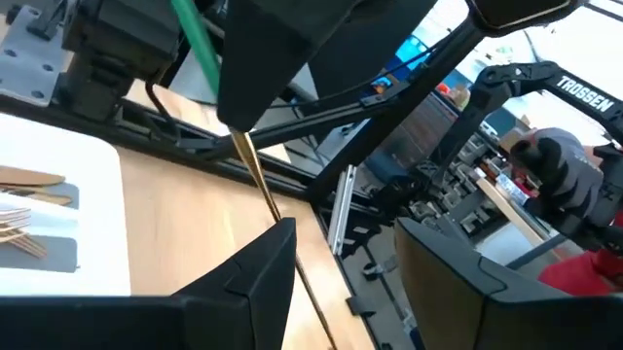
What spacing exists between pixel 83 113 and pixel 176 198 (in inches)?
5.10

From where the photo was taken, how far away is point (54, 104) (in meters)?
0.31

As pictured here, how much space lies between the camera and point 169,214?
34.7 centimetres

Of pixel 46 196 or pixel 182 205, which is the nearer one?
pixel 46 196

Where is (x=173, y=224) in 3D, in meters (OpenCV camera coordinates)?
(-0.152, 0.050, 0.341)

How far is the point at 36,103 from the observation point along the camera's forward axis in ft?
0.98

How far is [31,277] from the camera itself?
20.8cm

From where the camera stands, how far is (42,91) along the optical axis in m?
0.31

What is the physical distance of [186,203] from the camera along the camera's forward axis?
374 mm

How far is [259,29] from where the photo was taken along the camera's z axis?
0.09 meters

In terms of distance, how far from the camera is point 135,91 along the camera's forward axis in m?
0.43

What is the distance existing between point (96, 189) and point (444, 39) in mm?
473

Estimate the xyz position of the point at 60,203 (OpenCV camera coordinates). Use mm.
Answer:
(-208, 21, 256)

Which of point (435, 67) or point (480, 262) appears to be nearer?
point (480, 262)

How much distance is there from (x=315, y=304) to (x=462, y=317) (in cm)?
36.6

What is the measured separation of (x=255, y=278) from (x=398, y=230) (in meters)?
0.05

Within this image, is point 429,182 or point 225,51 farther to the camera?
point 429,182
